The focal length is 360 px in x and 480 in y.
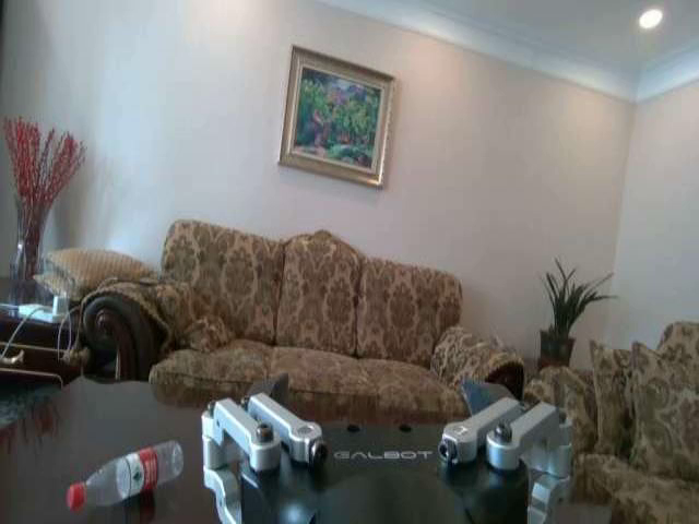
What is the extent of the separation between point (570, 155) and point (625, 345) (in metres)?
1.336

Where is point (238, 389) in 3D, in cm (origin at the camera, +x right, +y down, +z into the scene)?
(-56.2, 44.6, 172.7)

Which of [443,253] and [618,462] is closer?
[618,462]

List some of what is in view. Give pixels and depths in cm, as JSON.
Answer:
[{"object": "bottle", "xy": [127, 475], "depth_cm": 76.6}]

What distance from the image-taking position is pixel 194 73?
258.9 cm

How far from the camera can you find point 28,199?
2231mm

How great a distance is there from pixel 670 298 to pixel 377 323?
2370mm

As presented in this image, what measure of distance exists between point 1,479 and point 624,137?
14.112 feet

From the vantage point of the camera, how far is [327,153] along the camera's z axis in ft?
9.166

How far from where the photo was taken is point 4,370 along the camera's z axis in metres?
1.698

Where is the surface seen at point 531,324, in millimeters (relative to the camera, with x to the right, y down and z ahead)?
(1578, 383, 3149)

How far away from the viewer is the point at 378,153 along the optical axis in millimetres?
2851

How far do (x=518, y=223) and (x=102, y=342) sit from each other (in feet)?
10.017

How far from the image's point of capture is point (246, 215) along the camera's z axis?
2.698 metres

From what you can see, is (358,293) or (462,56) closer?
(358,293)

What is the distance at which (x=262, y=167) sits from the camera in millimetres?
2708

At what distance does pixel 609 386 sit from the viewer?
1.719 m

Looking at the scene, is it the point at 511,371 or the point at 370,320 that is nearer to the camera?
the point at 511,371
